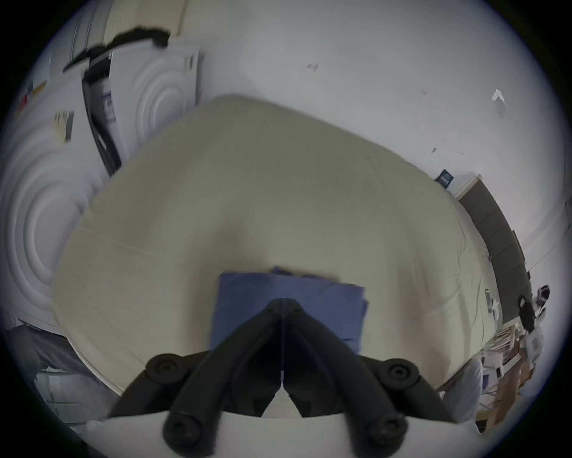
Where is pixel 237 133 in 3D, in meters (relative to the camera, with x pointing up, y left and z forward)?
(0.306, 0.155, 0.470)

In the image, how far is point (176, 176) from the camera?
0.322 metres

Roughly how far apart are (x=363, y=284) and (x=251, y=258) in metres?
0.220

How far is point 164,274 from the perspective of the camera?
21.8 centimetres

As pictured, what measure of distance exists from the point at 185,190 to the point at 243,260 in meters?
0.199

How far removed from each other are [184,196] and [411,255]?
586 mm

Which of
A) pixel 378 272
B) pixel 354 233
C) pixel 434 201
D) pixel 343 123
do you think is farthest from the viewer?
pixel 343 123

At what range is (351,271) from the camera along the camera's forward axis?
12.25 inches

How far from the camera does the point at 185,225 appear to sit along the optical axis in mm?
272

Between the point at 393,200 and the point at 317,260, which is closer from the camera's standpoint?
the point at 317,260

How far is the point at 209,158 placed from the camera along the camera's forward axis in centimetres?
37.6

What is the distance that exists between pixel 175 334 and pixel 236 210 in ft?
0.795

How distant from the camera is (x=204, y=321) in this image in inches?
7.99

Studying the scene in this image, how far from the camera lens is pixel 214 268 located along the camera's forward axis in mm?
250

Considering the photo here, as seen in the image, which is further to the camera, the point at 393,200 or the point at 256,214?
the point at 393,200

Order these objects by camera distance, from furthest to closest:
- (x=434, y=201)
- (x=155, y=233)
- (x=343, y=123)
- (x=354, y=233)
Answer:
(x=343, y=123)
(x=434, y=201)
(x=354, y=233)
(x=155, y=233)

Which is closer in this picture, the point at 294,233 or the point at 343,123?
the point at 294,233

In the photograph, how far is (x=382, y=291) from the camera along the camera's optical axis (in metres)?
0.304

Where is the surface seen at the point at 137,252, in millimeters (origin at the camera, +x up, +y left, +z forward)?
(-40, 259, 217)

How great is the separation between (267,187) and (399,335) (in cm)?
43.6

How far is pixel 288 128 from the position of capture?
58.7 cm

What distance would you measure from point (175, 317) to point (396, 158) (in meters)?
1.226

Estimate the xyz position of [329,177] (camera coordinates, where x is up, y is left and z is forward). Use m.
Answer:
(0.149, -0.124, 0.462)
